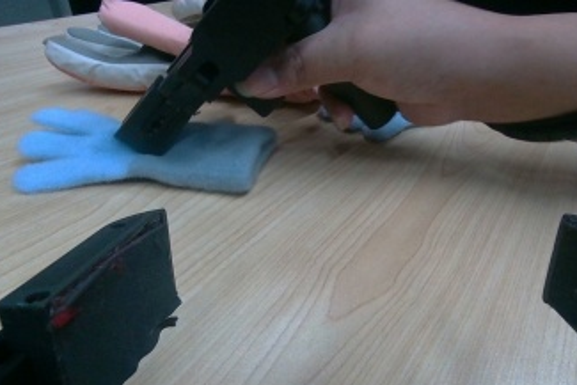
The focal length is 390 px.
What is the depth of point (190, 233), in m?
0.183
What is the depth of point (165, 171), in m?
0.206
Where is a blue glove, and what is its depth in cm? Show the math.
Position in the image: (213, 160)
Edges: (20, 150), (272, 150)
Span in pixels = 272 − 20 = 252 px
Real span ≈ 14.0 cm
Depth = focal length × real span ÷ span in pixels = 390 × 14.0 ÷ 252 = 21.7 cm
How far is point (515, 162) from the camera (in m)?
0.258
